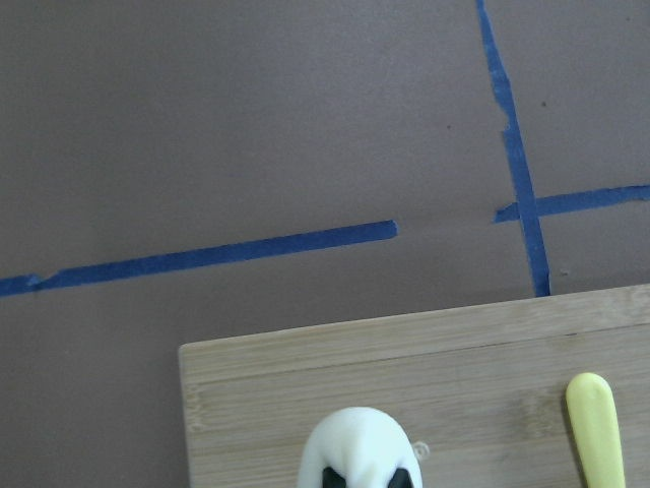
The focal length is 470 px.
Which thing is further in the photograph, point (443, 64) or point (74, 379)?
point (443, 64)

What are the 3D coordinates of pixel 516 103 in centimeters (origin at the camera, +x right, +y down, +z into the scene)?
(10.7, -7.8, 26.4)

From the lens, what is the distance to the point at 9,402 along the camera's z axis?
24.7 cm

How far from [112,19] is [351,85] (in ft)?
0.479

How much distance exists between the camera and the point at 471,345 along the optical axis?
231 millimetres

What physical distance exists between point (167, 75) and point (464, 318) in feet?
0.694

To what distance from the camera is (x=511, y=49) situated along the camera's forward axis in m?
0.269

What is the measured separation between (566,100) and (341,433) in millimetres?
221

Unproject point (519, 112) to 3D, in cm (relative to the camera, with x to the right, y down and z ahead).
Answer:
(10.9, -7.3, 26.4)

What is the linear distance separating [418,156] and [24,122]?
0.224 m

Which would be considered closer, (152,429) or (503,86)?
(152,429)

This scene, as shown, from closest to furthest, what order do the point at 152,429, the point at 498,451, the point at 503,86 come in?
the point at 498,451, the point at 152,429, the point at 503,86

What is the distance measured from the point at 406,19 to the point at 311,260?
15.1cm

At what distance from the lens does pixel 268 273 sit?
254 mm

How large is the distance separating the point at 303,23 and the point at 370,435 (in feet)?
0.740

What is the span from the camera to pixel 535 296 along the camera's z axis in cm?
24.9

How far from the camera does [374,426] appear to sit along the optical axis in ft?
0.524

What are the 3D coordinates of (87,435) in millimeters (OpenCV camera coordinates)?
(-124, 101, 244)

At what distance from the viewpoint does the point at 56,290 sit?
254 mm

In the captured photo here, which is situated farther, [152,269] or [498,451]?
[152,269]

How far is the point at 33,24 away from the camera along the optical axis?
0.275 m

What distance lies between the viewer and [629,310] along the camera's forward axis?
9.11 inches

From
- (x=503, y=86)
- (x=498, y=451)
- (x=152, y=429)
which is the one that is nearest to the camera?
(x=498, y=451)
